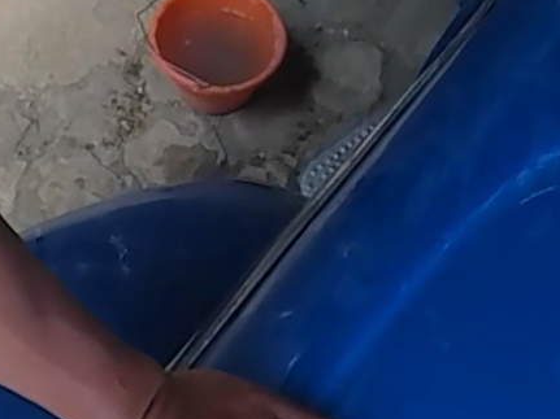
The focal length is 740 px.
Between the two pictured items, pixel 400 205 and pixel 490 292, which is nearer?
pixel 490 292

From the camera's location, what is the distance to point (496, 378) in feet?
1.397

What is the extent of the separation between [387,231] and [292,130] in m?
0.954

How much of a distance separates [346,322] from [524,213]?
0.125m

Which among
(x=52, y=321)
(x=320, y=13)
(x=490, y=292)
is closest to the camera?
(x=52, y=321)

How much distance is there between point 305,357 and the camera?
0.445 meters

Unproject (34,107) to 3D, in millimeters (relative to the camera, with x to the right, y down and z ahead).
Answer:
(-471, -195, 1365)

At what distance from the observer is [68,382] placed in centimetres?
36.8

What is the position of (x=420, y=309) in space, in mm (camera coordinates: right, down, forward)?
(78, 55, 443)

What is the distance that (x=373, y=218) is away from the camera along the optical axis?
0.487 metres

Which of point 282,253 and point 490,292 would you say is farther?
point 282,253

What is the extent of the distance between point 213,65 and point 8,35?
1.455 ft

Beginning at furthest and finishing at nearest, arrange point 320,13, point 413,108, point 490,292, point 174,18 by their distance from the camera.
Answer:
point 320,13
point 174,18
point 413,108
point 490,292

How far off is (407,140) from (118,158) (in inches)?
35.76

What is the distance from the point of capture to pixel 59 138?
1.353m

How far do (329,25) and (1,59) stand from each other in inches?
26.04

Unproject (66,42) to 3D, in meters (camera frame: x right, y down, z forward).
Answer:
(-0.425, -0.334, 1.417)

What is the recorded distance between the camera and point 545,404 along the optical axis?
41.9 cm

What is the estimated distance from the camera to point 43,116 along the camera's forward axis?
4.496 feet

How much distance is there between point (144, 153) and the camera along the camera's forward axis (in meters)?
1.359

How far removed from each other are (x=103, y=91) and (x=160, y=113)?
121 millimetres

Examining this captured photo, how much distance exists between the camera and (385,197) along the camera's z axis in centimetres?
49.8
